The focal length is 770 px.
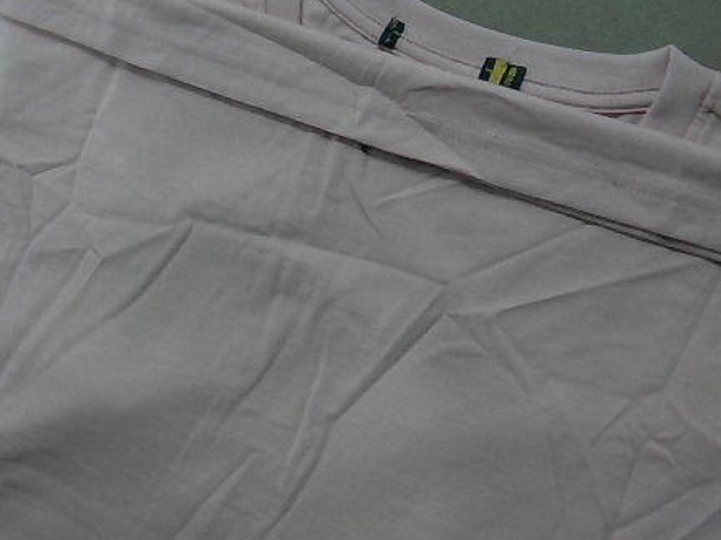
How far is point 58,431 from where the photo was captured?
1.178 feet

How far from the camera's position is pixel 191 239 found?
0.345 metres

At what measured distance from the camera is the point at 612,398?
0.994ft

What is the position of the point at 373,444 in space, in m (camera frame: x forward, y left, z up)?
(0.324, -0.005, -0.073)

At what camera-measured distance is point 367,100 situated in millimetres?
322

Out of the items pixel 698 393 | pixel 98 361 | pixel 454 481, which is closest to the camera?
pixel 698 393

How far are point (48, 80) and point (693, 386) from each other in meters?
0.315

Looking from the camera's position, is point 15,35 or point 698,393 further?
point 15,35

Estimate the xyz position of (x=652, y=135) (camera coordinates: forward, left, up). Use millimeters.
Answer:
(300, -113, 52)

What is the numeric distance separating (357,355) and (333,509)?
66mm

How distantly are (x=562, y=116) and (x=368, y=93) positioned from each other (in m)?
0.080

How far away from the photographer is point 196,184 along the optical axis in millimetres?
344

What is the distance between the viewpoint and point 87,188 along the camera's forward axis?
0.358m

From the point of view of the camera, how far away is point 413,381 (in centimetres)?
32.0

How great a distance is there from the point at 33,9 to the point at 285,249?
178mm

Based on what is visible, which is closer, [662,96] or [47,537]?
[662,96]

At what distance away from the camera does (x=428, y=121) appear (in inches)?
12.53

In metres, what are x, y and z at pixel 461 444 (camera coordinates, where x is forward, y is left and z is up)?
(0.315, -0.040, -0.070)

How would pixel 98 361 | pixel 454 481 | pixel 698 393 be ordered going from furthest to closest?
pixel 98 361, pixel 454 481, pixel 698 393

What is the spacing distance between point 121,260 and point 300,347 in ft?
0.314

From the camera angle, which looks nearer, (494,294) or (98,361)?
(494,294)

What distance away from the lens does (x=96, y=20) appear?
0.355 metres

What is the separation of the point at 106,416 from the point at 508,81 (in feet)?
0.764
